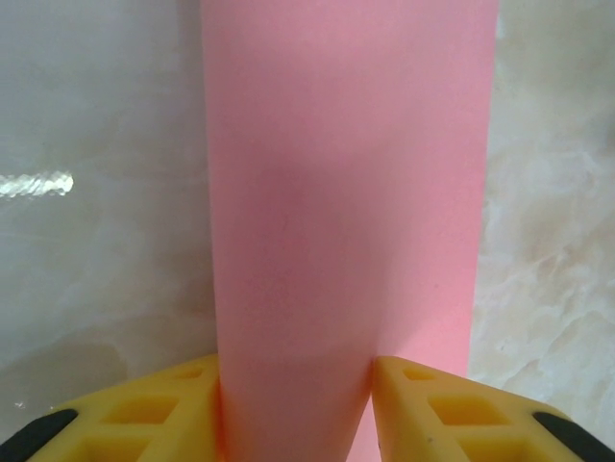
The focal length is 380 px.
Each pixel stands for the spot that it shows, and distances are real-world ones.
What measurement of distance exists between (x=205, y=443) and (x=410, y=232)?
0.216 ft

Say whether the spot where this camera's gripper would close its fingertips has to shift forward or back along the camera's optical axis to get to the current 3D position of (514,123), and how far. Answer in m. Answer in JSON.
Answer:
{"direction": "forward", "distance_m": 0.018}

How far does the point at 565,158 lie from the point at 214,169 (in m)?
0.116

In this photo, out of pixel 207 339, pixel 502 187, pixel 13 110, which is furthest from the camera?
pixel 502 187

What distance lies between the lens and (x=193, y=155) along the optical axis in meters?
0.080

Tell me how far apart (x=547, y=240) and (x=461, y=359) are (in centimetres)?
5.1

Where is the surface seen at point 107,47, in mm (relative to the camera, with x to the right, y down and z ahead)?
(-36, -35, 70)

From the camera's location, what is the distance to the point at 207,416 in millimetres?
70

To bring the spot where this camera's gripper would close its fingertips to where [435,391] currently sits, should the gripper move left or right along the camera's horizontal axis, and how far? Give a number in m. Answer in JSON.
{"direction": "right", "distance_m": 0.025}

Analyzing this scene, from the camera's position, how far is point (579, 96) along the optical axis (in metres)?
0.119

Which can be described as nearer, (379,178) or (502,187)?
(379,178)

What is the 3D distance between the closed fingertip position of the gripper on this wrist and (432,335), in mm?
41

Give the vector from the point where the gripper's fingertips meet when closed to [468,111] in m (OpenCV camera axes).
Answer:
(0.045, -0.068, 0.009)

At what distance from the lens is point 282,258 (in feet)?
0.236

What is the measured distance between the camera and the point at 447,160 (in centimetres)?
10.3

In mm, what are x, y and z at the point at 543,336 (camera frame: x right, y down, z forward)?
(91, 38, 140)

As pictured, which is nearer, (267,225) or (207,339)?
(267,225)

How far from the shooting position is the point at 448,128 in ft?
0.330

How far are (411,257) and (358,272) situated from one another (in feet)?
0.073

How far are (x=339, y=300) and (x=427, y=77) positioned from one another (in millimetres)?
59

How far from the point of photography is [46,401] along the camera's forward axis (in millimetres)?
80

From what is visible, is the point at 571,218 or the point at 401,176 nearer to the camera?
the point at 401,176

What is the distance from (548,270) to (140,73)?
140mm

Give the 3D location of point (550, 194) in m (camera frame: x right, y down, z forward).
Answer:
(0.082, -0.013, 0.124)

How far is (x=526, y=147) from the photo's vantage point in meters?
0.116

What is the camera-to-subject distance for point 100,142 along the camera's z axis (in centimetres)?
7.3

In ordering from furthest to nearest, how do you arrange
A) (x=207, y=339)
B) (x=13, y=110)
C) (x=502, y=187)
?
(x=502, y=187)
(x=207, y=339)
(x=13, y=110)
